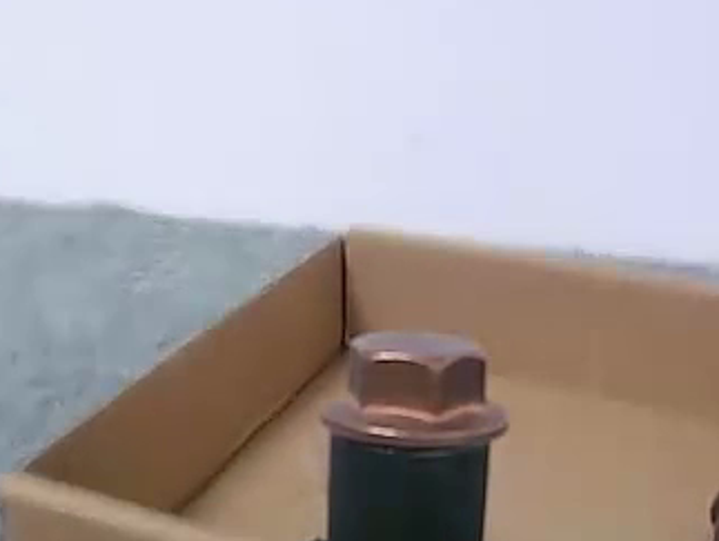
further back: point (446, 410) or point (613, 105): point (613, 105)
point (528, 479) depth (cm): 26
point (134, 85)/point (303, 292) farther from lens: point (134, 85)
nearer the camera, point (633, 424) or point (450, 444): point (450, 444)
